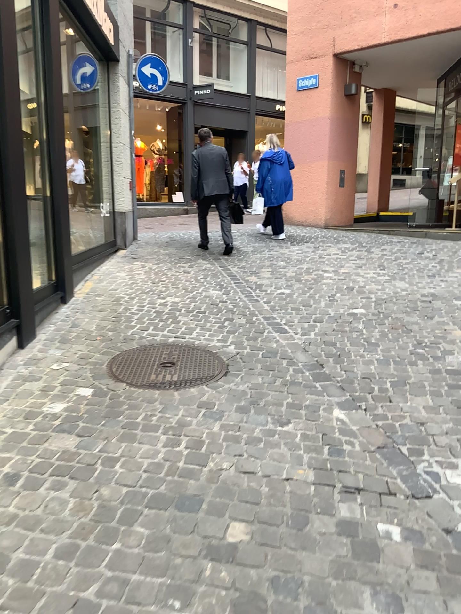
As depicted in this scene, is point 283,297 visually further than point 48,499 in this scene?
Yes

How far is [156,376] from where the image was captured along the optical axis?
308 cm

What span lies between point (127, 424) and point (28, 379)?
2.63ft

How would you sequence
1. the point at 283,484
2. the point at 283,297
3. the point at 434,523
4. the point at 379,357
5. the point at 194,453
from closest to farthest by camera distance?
the point at 434,523 < the point at 283,484 < the point at 194,453 < the point at 379,357 < the point at 283,297

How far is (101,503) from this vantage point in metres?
1.92

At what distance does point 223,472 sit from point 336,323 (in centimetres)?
224

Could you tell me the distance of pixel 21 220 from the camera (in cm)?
329

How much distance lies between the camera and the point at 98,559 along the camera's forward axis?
1.66m

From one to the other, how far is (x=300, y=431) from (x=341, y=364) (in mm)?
949

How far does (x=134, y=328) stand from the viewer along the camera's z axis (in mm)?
3896

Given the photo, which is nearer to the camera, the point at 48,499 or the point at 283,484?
the point at 48,499

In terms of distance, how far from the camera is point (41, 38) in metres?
3.98

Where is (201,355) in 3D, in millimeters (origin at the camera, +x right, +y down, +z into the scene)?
(-188, 370, 3453)

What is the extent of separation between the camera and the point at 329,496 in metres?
2.05

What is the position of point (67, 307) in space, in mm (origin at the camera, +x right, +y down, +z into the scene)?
(-1354, 56, 4273)

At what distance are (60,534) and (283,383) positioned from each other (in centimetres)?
162

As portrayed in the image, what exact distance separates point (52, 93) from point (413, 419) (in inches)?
141

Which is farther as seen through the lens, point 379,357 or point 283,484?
point 379,357

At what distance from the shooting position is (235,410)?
2.72 meters

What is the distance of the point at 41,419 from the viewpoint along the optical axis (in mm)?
2504

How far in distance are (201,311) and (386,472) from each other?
7.88 ft

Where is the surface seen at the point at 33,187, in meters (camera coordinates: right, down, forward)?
(-1.55, -0.90, 4.06)

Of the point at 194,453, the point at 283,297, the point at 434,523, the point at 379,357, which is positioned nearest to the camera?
the point at 434,523
